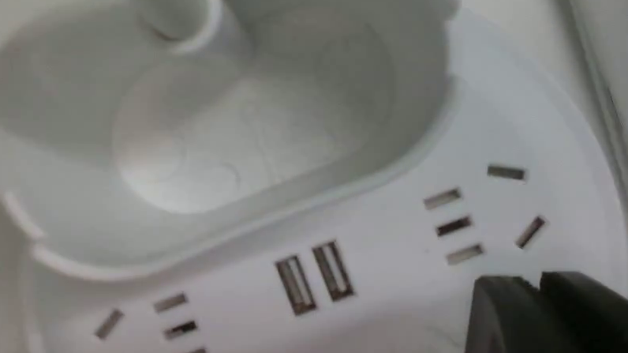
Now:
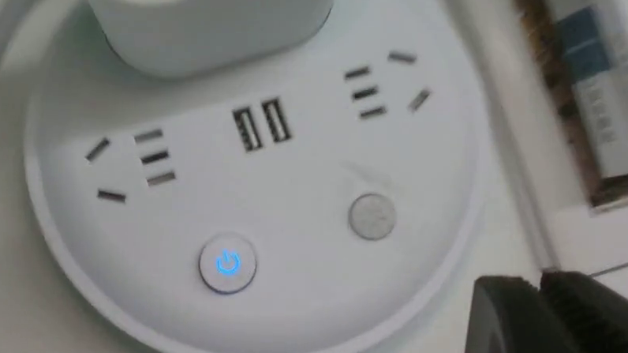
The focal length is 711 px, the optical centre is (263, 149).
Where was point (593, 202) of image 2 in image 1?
out of view
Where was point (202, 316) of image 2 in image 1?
out of view
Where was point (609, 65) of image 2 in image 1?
out of view
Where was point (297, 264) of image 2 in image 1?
out of view
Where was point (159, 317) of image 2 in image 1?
out of view
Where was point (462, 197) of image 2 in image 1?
out of view
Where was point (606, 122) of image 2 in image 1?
out of view
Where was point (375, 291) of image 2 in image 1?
out of view
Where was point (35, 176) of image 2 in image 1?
out of view
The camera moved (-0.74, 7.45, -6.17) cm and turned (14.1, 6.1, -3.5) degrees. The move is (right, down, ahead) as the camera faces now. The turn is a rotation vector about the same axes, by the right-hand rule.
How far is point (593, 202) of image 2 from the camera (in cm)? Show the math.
In image 1: out of view, so can't triangulate
Depth by eye ≈ 24.4 cm
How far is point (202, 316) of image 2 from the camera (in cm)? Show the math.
In image 1: out of view, so can't triangulate
Depth by eye ≈ 19.8 cm
